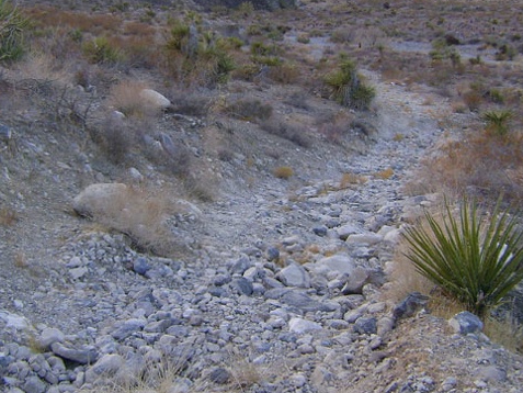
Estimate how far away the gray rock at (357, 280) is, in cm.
611.7
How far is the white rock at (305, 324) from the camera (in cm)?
532.8
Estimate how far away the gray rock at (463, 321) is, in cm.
469.5
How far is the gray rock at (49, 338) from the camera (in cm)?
481.2
